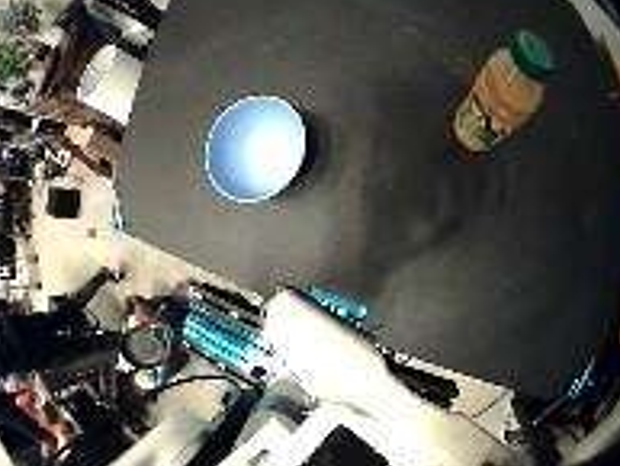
Given point 422,332 and the bowl @ 255,149, return the one closer to the camera.
Point 422,332
What depth does the camera see point 310,110 at?
~40.7 centimetres
Tell me the distance between the bowl @ 255,149 and point 271,165.
~4.5 centimetres
camera to point 171,98 distance pls
~48.7 centimetres
Please report the distance between the lens and point 271,165.
~40.4 centimetres
